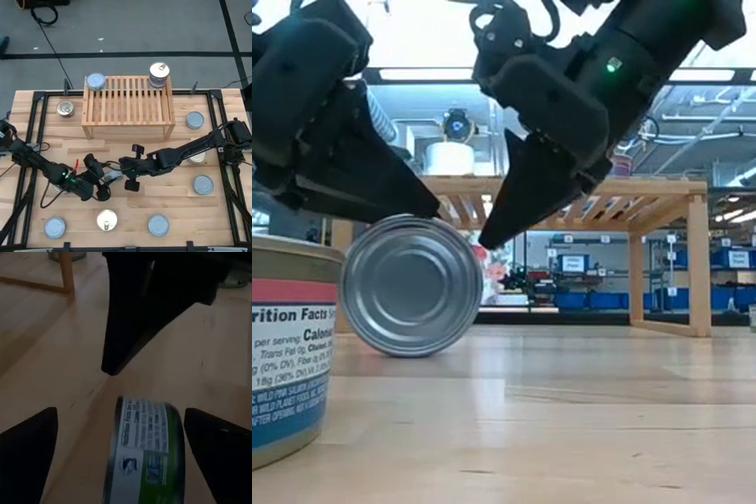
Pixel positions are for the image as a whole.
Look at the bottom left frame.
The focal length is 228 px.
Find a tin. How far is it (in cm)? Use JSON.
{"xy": [148, 450], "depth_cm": 9.9}
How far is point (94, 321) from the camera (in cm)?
31.5
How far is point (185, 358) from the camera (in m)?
0.26
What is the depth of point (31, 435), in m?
0.08
